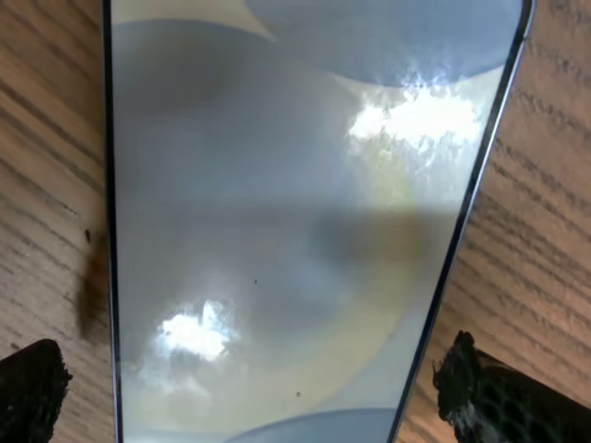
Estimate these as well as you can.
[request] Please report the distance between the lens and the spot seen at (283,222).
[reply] ~93mm
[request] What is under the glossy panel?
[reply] A brown wood-grain surface.
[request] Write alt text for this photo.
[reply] A glossy, pale panel with curved shapes and bright reflections lies on wood grain between two black gripper tips.
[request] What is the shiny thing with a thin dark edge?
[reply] It is a flat, glossy panel with pale grey-blue and cream curved shapes on it.
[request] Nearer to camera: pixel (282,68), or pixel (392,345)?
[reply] Pixel (282,68)
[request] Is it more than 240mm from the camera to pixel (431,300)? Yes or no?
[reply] No
